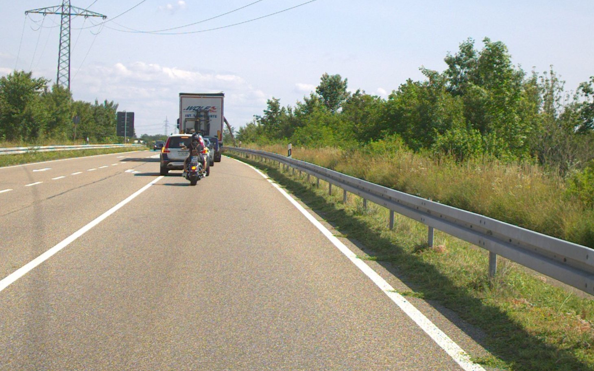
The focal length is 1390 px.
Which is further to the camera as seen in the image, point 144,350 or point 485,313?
point 485,313

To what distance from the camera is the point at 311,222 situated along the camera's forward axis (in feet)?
79.7

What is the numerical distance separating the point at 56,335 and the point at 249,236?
10.1m

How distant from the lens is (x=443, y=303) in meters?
12.8

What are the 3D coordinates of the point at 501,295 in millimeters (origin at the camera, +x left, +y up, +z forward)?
(-1863, -991, 12758)

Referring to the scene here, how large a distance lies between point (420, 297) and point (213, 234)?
27.0ft

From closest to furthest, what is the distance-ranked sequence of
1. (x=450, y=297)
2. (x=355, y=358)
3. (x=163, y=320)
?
(x=355, y=358), (x=163, y=320), (x=450, y=297)

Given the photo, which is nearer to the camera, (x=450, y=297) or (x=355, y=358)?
(x=355, y=358)

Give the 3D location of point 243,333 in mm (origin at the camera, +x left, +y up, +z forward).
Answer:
(413, -1124, 10681)

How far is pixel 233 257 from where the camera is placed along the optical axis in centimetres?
1722

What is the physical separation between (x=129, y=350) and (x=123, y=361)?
0.52 metres

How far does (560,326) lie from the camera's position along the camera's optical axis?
1065 cm

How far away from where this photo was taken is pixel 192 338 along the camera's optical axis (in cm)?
1043

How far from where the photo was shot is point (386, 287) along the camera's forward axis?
14.1 metres

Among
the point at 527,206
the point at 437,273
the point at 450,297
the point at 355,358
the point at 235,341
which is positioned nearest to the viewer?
the point at 355,358

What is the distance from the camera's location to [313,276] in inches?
584

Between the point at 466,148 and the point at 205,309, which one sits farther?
the point at 466,148

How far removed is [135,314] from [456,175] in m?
28.5

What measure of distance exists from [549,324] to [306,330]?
189cm

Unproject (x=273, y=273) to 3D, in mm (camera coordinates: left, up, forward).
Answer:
(258, -954, 15157)

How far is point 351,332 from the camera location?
10841 mm

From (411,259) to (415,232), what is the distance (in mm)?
3985

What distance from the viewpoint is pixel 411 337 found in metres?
10.5
